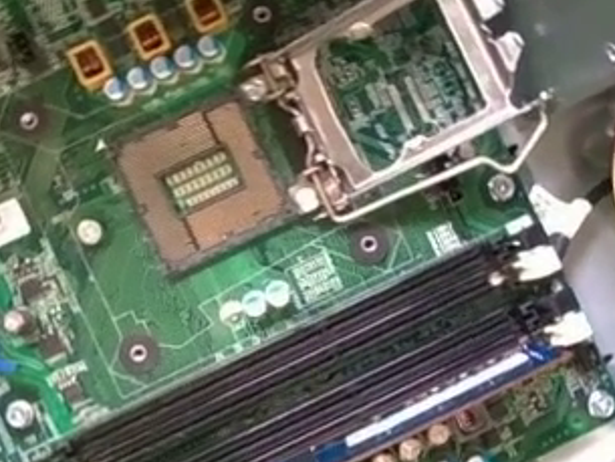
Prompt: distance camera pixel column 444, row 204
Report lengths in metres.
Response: Maybe 0.237 metres.

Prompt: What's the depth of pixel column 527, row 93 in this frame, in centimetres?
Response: 21.9 centimetres from the camera.

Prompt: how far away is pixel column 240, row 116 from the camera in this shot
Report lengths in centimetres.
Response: Around 23.3 centimetres.

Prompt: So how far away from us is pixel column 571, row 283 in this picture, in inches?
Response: Depth: 9.8 inches.

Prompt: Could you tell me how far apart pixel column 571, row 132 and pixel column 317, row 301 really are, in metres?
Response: Around 0.096 metres.

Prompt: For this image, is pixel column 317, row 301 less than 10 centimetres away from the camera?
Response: no

